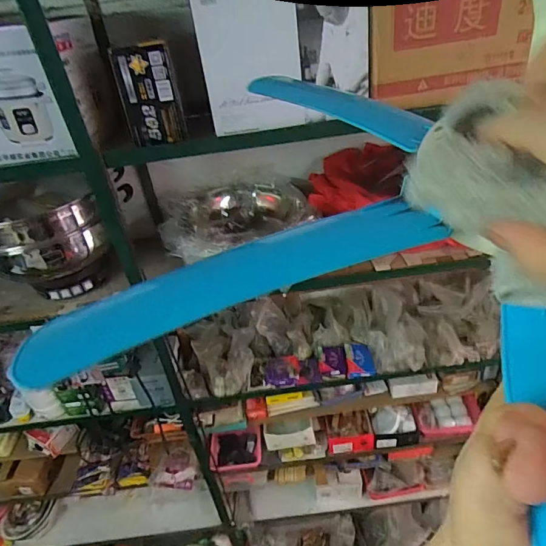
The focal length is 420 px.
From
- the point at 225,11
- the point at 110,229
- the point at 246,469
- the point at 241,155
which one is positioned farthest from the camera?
the point at 246,469

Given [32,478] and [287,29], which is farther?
[32,478]

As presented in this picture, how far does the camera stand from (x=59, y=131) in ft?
3.144

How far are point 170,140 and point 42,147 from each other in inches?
11.77

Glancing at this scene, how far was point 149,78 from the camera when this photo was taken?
2.972 ft

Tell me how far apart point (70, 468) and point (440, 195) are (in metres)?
1.960

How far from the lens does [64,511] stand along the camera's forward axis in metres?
1.949

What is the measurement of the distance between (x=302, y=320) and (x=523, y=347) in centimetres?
128.0

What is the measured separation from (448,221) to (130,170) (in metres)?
1.272

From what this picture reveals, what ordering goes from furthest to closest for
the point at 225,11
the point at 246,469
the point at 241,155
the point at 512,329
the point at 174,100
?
the point at 246,469 > the point at 241,155 > the point at 174,100 > the point at 225,11 > the point at 512,329

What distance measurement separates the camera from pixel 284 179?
52.52 inches

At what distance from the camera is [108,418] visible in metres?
1.431

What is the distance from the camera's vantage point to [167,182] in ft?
4.566

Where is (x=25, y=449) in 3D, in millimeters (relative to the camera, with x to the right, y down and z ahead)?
(-950, 678, 1625)

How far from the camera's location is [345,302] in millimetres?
1463

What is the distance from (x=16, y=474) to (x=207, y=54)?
1.661 meters

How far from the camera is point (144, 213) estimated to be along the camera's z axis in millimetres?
1403

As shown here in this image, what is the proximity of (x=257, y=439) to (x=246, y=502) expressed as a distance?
42.0cm

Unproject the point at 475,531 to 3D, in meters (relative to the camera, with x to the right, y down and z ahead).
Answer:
(0.064, 0.082, 0.135)

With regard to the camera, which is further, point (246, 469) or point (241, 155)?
point (246, 469)

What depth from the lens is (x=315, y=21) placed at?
33.03 inches

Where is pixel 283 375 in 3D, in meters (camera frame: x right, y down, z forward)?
(0.033, 0.322, 1.326)

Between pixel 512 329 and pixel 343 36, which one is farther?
pixel 343 36
